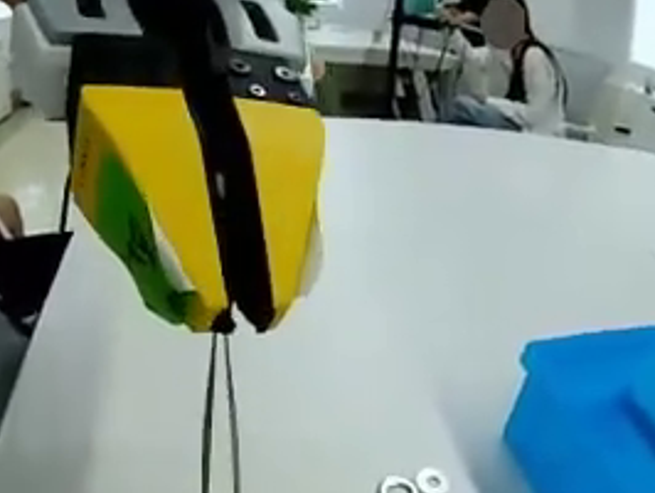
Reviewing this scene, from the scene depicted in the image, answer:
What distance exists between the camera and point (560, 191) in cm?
62.6

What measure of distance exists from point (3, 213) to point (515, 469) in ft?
3.750

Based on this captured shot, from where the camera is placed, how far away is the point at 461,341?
0.316 metres

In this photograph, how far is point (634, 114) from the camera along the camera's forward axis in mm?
3047

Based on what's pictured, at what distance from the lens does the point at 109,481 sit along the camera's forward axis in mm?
190

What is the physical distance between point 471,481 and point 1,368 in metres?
0.262

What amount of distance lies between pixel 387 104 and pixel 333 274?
2.059 metres

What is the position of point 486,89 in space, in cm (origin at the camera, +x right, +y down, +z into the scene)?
(78.4, -74.9, 236.0)

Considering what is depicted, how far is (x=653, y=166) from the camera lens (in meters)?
0.890

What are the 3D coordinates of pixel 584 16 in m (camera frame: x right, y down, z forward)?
(2.141, -1.841, 3.543)

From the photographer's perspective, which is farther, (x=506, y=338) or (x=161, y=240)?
(x=506, y=338)

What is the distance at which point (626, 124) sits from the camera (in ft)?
10.418

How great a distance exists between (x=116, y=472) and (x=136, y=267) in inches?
6.03

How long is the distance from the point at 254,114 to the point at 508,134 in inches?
34.23

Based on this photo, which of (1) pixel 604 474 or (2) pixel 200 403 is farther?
(2) pixel 200 403

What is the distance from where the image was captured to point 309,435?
0.769ft

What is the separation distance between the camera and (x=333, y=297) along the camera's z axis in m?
0.346

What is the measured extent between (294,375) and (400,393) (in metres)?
0.058

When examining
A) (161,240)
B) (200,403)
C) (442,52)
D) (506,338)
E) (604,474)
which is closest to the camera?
(161,240)

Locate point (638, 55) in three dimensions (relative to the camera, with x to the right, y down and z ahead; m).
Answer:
(2.955, -1.771, 3.974)

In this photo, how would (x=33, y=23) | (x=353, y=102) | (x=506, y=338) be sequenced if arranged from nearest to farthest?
(x=33, y=23) → (x=506, y=338) → (x=353, y=102)

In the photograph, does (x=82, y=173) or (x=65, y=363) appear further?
(x=65, y=363)

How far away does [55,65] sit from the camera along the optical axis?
0.319 feet
